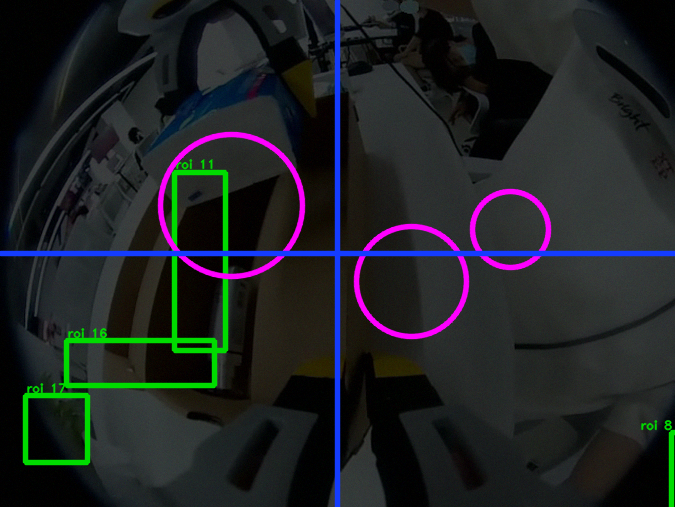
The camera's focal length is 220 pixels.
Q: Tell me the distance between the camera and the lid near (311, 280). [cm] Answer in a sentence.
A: The depth of the lid near (311, 280) is 20.8 centimetres.
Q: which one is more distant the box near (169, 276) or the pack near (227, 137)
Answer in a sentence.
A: Of the box near (169, 276) and the pack near (227, 137), the one with the larger depth is the box.
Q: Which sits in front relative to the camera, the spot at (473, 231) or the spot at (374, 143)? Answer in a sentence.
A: Between the spot at (473, 231) and the spot at (374, 143), the lens is nearest to the spot at (473, 231).
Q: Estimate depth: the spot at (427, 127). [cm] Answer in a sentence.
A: The z-distance from the camera to the spot at (427, 127) is 28.7 centimetres.
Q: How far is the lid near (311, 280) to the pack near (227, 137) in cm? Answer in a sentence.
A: The distance of the lid near (311, 280) from the pack near (227, 137) is about 14.7 centimetres.
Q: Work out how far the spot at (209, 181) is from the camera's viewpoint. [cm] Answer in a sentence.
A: The spot at (209, 181) sits 11.1 centimetres from the camera.
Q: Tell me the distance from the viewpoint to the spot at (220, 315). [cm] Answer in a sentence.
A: The camera is separated from the spot at (220, 315) by 17.8 centimetres.
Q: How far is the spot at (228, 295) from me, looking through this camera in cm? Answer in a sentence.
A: From where the picture was taken, the spot at (228, 295) is about 18.7 centimetres away.
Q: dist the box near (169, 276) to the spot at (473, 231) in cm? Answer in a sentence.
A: From the box near (169, 276) to the spot at (473, 231) it is 28.2 centimetres.
